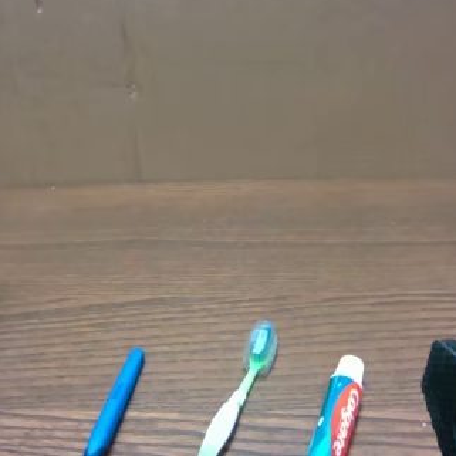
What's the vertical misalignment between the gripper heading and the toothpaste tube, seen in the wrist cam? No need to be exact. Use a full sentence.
In the gripper's frame, the toothpaste tube's up/down displacement from the approach line is 16 cm down.

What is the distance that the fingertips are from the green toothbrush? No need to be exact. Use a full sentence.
Distance from the claw tips to the green toothbrush is estimated at 25 cm.

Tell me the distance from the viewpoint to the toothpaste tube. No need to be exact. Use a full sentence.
Looking through the camera, the toothpaste tube is about 28 cm away.

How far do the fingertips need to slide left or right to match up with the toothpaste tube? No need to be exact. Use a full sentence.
Measured sideways from the fingers, the position of the toothpaste tube is 8 cm right.

